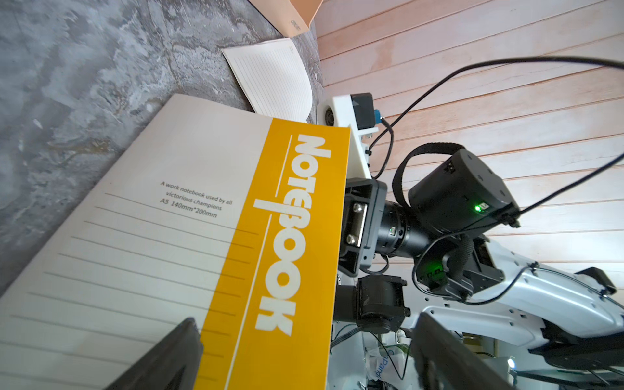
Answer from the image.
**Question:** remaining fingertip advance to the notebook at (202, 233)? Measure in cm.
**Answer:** 3.9 centimetres.

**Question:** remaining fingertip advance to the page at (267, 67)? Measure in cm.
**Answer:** 27.4 centimetres.

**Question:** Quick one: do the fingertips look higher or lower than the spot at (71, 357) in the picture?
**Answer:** Higher.

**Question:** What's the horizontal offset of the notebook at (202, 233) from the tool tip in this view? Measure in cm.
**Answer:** Left by 5.8 centimetres.

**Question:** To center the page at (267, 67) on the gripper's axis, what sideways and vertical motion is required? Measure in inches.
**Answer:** Left by 2.0 inches, up by 4.1 inches.

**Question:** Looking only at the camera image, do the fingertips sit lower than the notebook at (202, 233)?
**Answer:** Yes.

